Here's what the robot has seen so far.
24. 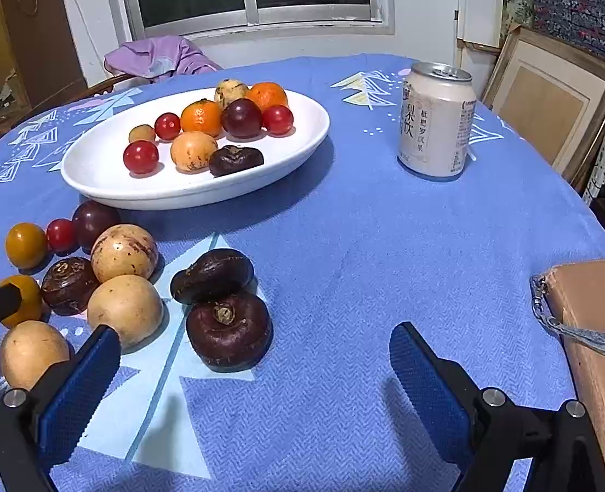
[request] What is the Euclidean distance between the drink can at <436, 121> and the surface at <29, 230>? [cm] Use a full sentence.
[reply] Taking depth into account, the drink can at <436, 121> and the surface at <29, 230> are 33.0cm apart.
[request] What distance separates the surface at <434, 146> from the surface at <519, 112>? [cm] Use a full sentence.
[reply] Between the surface at <434, 146> and the surface at <519, 112>, the distance is 112.8cm.
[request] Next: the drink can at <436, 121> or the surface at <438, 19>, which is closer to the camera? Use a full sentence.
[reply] Of the two, the drink can at <436, 121> and the surface at <438, 19>, the one nearest the camera is the drink can at <436, 121>.
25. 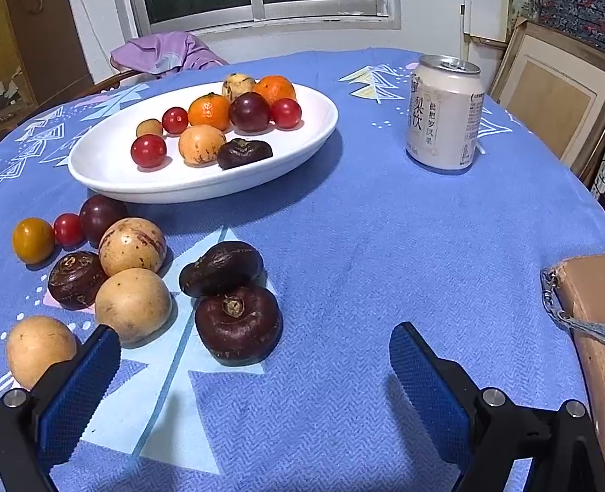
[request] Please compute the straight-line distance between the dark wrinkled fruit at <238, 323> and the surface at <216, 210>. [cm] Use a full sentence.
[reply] The straight-line distance between the dark wrinkled fruit at <238, 323> and the surface at <216, 210> is 11.9cm.
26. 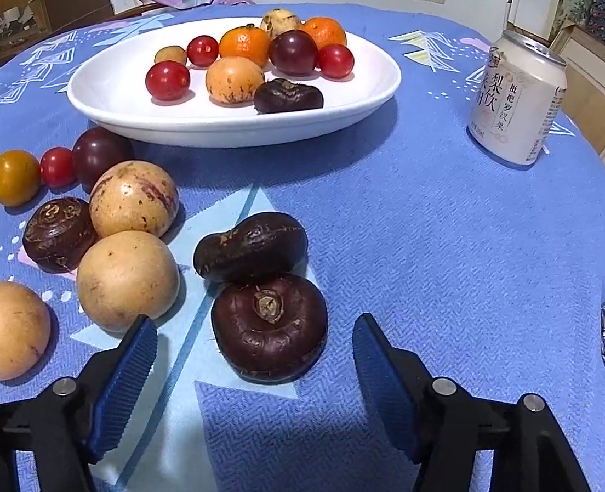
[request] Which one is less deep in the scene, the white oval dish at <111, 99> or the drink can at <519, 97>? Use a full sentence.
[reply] In this photo, of the white oval dish at <111, 99> and the drink can at <519, 97>, the one closer to the camera is the drink can.
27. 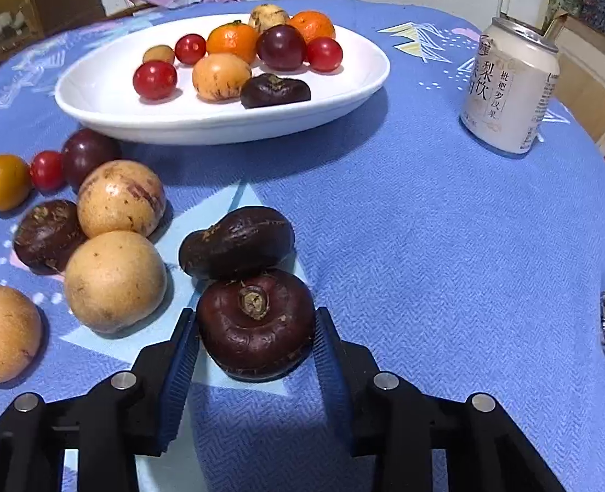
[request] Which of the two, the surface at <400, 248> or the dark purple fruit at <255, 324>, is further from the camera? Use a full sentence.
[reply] Comparing the dark purple fruit at <255, 324> and the surface at <400, 248>, the more distant object is the surface at <400, 248>.
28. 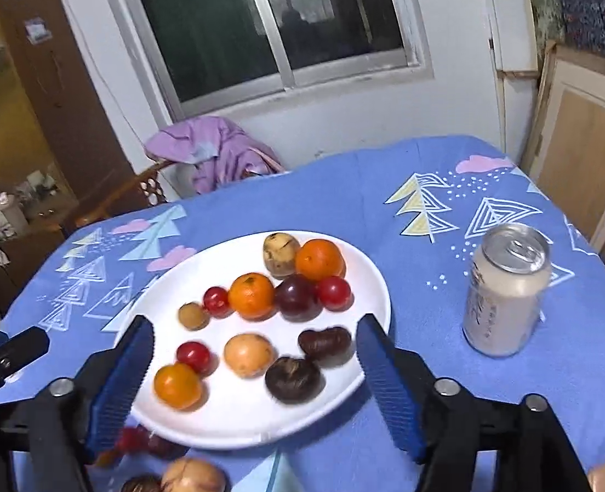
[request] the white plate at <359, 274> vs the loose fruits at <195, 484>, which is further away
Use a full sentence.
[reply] Of the white plate at <359, 274> and the loose fruits at <195, 484>, the camera is farther from the white plate.
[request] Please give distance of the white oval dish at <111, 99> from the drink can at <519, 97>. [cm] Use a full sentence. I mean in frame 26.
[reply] The distance separating the white oval dish at <111, 99> and the drink can at <519, 97> is roughly 30.0cm.
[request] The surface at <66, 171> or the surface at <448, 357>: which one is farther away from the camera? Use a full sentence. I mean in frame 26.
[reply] As for the surface at <66, 171> and the surface at <448, 357>, the farther away is the surface at <66, 171>.
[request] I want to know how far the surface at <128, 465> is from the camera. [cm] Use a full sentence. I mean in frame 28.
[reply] The surface at <128, 465> sits 21.6cm from the camera.
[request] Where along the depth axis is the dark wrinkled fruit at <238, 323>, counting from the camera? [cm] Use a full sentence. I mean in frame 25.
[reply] Looking through the camera, the dark wrinkled fruit at <238, 323> is about 15.4cm away.
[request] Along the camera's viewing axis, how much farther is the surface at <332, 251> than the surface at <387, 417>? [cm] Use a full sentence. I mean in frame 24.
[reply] Subtracting the depth of the surface at <387, 417> from that of the surface at <332, 251> gives 8.0cm.
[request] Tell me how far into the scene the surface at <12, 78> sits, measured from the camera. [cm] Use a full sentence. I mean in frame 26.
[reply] The camera's distance to the surface at <12, 78> comes out to 32.6cm.
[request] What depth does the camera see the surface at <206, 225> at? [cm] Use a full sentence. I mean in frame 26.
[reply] Seen from the camera, the surface at <206, 225> lies at a depth of 16.4cm.
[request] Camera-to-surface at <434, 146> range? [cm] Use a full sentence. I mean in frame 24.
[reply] The surface at <434, 146> sits 25.4cm from the camera.
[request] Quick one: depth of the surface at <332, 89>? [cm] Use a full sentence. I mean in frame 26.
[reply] The z-distance from the camera to the surface at <332, 89> is 24.8cm.
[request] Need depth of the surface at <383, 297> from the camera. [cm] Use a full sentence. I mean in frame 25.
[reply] The camera sees the surface at <383, 297> at a depth of 18.4cm.
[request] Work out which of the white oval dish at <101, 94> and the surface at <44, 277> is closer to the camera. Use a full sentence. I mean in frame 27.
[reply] Measured from the camera, the closer of the white oval dish at <101, 94> and the surface at <44, 277> is the surface at <44, 277>.
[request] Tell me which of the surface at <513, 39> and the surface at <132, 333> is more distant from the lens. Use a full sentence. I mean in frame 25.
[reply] Comparing the surface at <132, 333> and the surface at <513, 39>, the more distant object is the surface at <513, 39>.
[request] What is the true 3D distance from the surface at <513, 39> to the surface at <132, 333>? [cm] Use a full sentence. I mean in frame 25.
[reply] Going straight from the surface at <513, 39> to the surface at <132, 333> covers 157.3cm.
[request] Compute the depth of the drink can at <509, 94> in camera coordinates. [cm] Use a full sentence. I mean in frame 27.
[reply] The range from the camera to the drink can at <509, 94> is 17.8cm.
